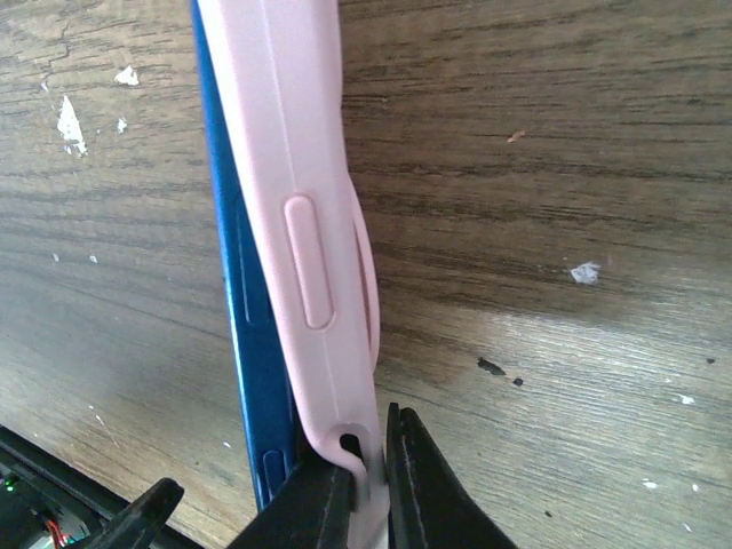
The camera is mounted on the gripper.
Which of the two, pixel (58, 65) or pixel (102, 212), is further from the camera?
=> pixel (102, 212)
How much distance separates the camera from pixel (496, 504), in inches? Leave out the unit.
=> 5.4
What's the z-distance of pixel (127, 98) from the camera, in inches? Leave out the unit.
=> 5.5
